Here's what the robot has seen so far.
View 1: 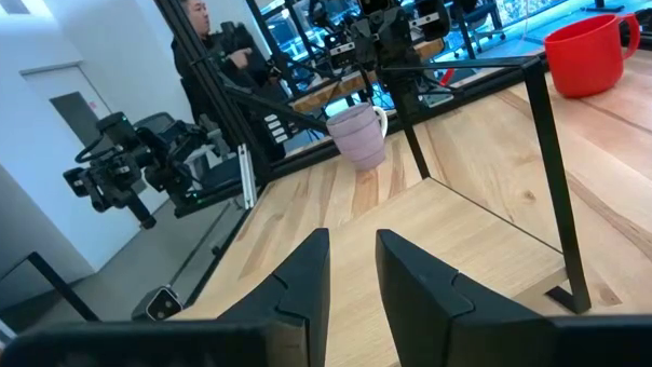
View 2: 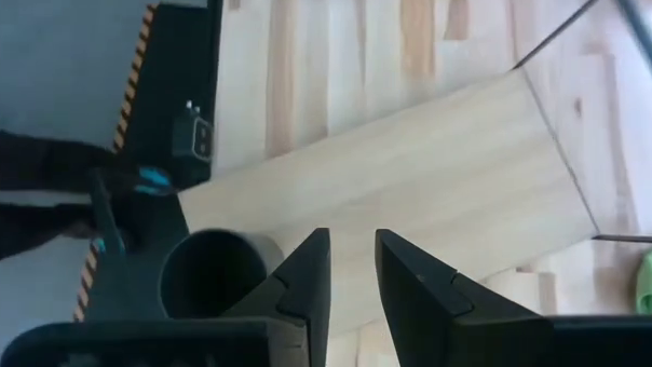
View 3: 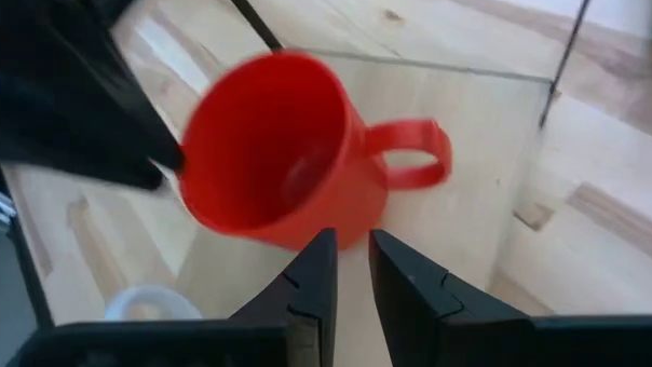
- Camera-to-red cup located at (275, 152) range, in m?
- That's 0.21 metres.
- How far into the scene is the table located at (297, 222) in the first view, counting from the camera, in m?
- Roughly 0.57 metres from the viewpoint.
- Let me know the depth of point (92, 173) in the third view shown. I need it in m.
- The depth is 0.13 metres.
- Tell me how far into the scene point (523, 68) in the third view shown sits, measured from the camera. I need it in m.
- 0.25 metres.
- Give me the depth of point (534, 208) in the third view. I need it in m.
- Maybe 0.22 metres.
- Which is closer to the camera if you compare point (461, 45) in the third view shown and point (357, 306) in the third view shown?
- Point (357, 306) in the third view shown is nearer.
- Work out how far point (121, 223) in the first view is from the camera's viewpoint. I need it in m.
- Approximately 3.60 metres.
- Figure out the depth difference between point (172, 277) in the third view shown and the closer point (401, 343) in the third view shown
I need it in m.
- Point (172, 277) in the third view shown is farther by 0.24 metres.
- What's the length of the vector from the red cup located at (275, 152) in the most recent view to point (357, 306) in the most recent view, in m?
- It comes to 0.10 metres.
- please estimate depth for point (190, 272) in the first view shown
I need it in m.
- Its depth is about 2.54 metres.
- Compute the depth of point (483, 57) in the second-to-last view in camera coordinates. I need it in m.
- Point (483, 57) in the second-to-last view sits about 0.44 metres away.
